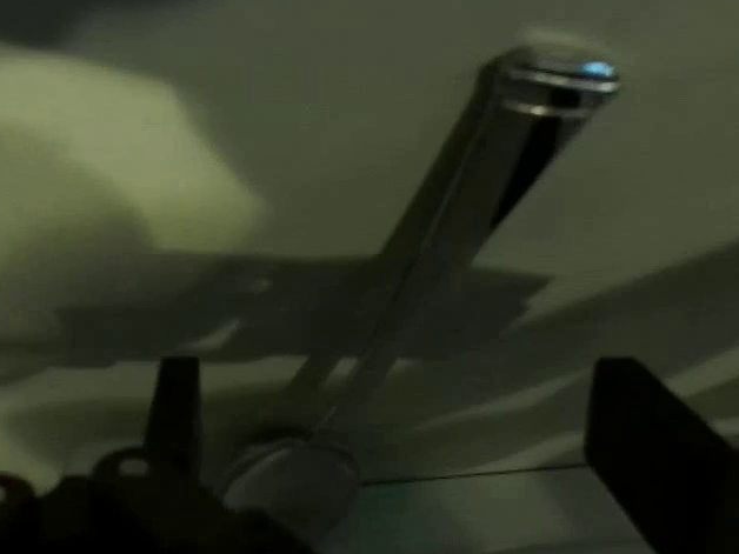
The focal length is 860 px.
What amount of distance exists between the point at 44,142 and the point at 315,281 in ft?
0.198

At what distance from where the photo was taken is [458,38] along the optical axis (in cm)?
11.5

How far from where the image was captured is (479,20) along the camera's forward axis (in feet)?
0.370

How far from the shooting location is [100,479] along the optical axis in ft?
0.370

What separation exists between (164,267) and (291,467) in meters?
0.093

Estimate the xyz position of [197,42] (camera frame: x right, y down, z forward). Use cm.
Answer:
(-2.2, -3.0, 10.9)

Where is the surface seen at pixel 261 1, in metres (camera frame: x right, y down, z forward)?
(-0.013, -0.034, 0.105)

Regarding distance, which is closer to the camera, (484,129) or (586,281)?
(484,129)

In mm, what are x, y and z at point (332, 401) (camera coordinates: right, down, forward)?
(-10, 31, 216)

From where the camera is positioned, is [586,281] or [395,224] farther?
[586,281]

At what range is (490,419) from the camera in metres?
0.236

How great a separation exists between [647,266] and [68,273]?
10.8 centimetres

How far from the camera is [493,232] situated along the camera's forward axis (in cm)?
15.4

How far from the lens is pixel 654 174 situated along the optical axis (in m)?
0.147

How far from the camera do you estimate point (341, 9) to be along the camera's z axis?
0.108 meters

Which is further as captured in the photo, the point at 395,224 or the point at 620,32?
the point at 395,224

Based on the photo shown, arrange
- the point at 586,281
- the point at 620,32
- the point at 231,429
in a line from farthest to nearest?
the point at 231,429
the point at 586,281
the point at 620,32

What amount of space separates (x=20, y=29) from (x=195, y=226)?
4.9 cm

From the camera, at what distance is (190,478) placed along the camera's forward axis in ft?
0.387

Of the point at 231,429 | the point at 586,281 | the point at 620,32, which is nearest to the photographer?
the point at 620,32

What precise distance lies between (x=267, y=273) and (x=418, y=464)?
12.4cm

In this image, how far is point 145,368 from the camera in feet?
0.623
